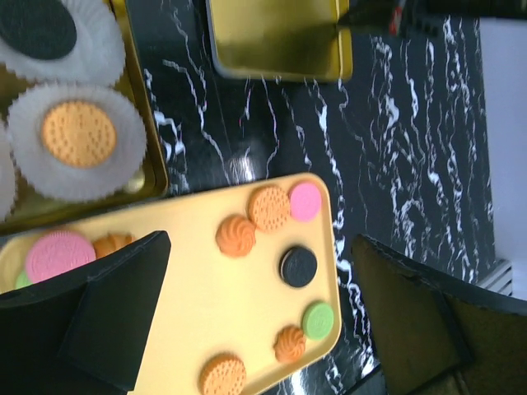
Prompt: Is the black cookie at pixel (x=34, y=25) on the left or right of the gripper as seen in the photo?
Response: Left.

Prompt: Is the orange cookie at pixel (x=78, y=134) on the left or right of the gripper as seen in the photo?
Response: Left.

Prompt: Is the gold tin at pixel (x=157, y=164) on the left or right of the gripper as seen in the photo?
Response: Left.

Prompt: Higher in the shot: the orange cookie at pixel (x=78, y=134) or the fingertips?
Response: The orange cookie at pixel (x=78, y=134).

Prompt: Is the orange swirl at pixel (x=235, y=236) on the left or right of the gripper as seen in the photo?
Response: Left.

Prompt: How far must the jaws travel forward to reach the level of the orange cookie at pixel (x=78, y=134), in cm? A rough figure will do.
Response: Approximately 10cm.

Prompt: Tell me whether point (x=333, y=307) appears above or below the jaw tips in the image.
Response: Below.

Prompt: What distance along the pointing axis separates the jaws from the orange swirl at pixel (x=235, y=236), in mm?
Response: Approximately 91mm.

